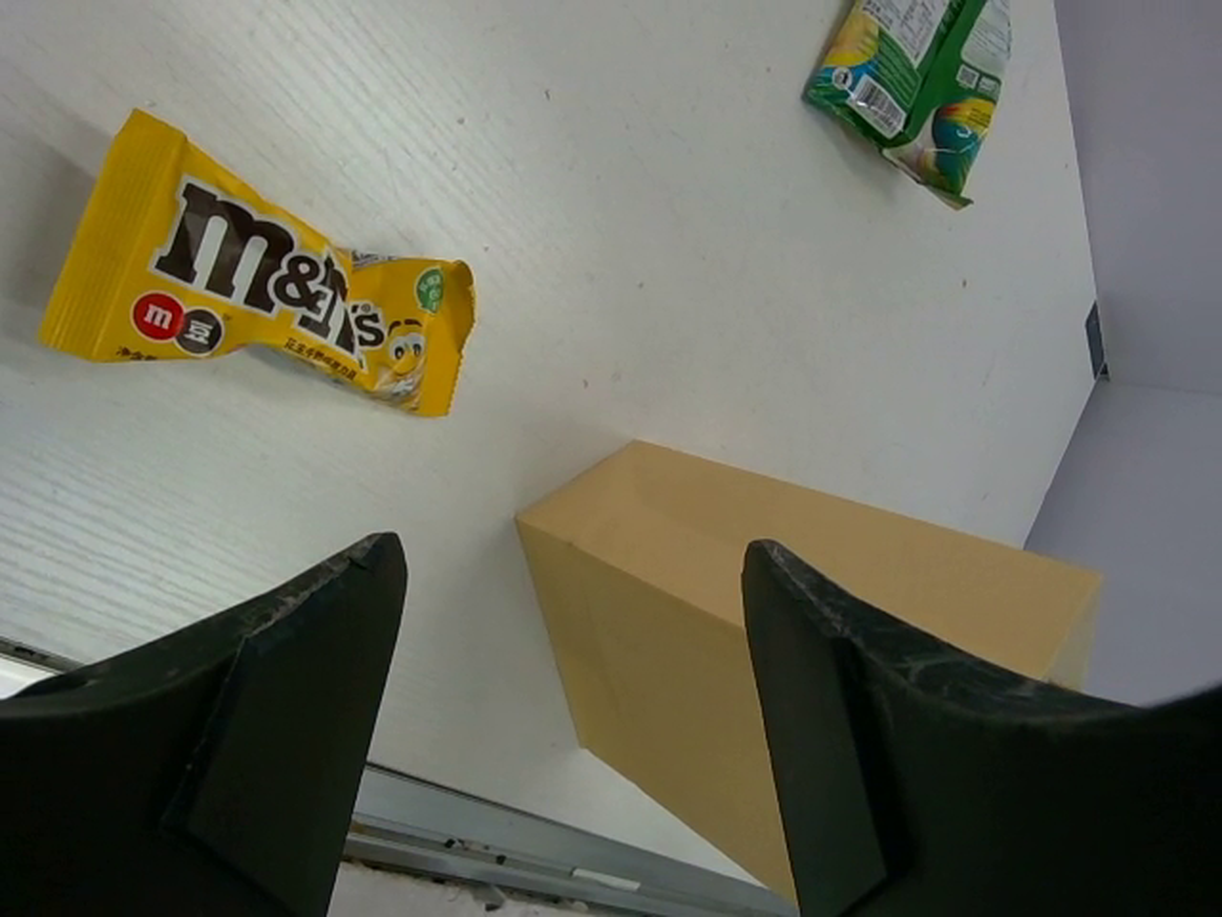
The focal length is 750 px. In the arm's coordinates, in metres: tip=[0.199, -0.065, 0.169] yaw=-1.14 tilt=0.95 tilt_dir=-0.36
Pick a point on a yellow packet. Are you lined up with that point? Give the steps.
Yellow packet: at (184, 268)
Where the gripper would land, going straight down: (269, 427)
Offset right in the picture ≈ -0.029 m
Offset up in the picture ≈ 0.054 m
Picture right, in the arm's axes = (cos(yaw), sin(yaw)) = (cos(-1.14), sin(-1.14)) = (0.418, -0.909)
Picture up, in the arm's axes = (-sin(yaw), cos(yaw)) = (0.909, 0.418)
Move = offset right × picture right + offset up × picture up = -0.029 × (0.418, -0.909) + 0.054 × (0.909, 0.418) = (0.037, 0.049) m
Goal = tip + move = (0.199, -0.065) + (0.037, 0.049) = (0.236, -0.016) m
Length of the move = √(0.037² + 0.049²) = 0.061 m
Lined up (within 0.02 m)? 0.061 ≥ 0.02, so no
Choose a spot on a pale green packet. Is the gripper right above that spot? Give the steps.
Pale green packet: at (913, 67)
Where the gripper would land, going straight down: (269, 427)
Offset right in the picture ≈ 0.358 m
Offset up in the picture ≈ 0.158 m
Picture right, in the arm's axes = (cos(yaw), sin(yaw)) = (cos(-1.14), sin(-1.14)) = (0.418, -0.909)
Picture up, in the arm's axes = (-sin(yaw), cos(yaw)) = (0.909, 0.418)
Move = offset right × picture right + offset up × picture up = 0.358 × (0.418, -0.909) + 0.158 × (0.909, 0.418) = (0.293, -0.259) m
Goal = tip + move = (0.199, -0.065) + (0.293, -0.259) = (0.492, -0.324) m
Length of the move = √(0.293² + (-0.259)²) = 0.391 m
Lined up (within 0.02 m)? 0.391 ≥ 0.02, so no
